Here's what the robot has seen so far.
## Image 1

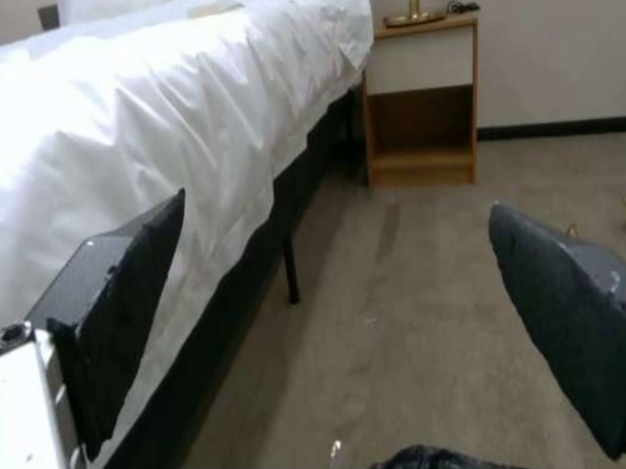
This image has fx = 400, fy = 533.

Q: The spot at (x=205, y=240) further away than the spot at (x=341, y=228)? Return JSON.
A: {"result": false}
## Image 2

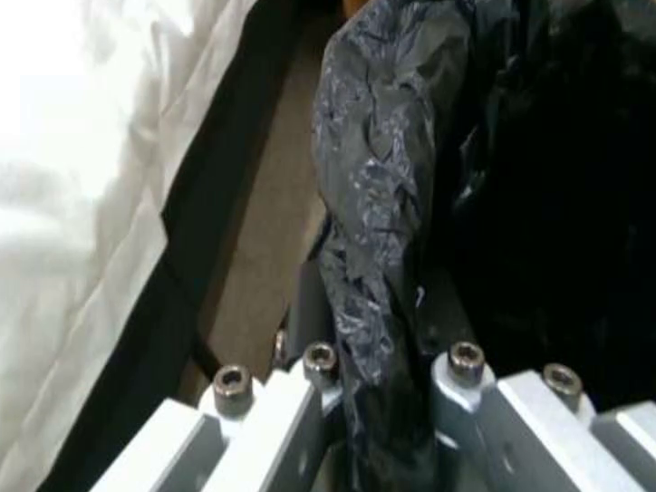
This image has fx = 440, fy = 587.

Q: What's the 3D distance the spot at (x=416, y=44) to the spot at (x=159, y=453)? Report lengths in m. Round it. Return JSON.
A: {"result_m": 0.1}
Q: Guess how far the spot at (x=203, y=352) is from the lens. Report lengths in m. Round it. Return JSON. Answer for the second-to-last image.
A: {"result_m": 0.6}
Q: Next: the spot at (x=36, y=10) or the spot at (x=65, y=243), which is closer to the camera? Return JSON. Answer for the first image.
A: {"result": "spot at (x=65, y=243)"}
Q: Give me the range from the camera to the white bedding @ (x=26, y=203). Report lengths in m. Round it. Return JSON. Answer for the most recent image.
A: {"result_m": 0.3}
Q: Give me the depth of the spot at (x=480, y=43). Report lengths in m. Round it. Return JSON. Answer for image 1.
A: {"result_m": 1.7}
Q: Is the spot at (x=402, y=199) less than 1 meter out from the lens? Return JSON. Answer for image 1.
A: {"result": false}
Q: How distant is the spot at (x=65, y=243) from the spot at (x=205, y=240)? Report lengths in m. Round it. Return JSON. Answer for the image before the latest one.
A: {"result_m": 0.2}
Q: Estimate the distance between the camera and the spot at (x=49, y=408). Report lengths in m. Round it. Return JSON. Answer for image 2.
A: {"result_m": 0.3}
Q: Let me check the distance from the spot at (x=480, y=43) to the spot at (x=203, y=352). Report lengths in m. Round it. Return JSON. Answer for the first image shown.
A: {"result_m": 1.6}
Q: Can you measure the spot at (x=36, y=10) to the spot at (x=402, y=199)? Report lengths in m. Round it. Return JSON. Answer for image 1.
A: {"result_m": 2.0}
